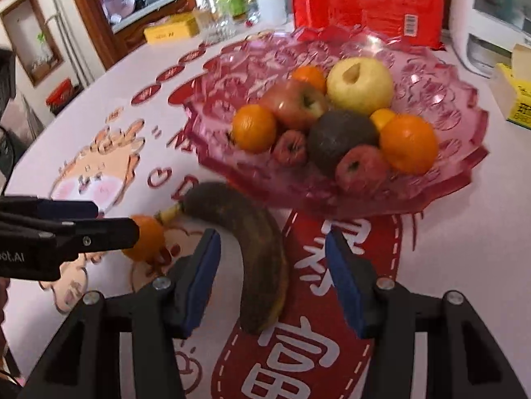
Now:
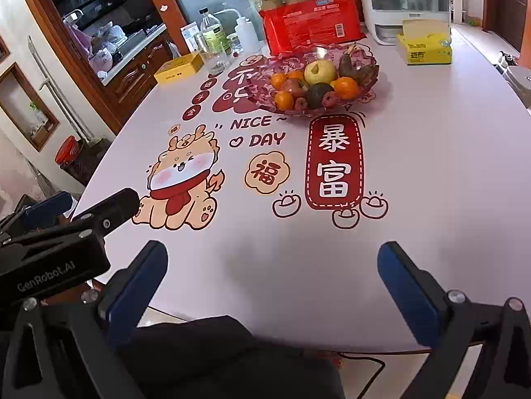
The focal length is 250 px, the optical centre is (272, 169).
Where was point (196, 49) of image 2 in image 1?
[204, 7]
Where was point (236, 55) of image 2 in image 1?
[250, 24]
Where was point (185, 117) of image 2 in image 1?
[135, 99]
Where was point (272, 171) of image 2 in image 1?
hidden
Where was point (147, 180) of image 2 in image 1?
[53, 185]
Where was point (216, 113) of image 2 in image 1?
[168, 106]
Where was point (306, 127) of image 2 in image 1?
hidden
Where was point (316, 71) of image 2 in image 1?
[353, 79]
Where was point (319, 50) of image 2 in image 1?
[371, 41]
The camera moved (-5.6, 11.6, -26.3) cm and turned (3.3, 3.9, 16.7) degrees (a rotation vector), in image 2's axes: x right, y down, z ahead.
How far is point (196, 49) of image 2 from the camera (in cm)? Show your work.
Match in image 1: (204, 7)
Lens distortion: too large to triangulate
Depth ≈ 86.2 cm
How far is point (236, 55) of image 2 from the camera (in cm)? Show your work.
Match in image 1: (250, 24)
Lens distortion: too large to triangulate
Depth ≈ 78.9 cm
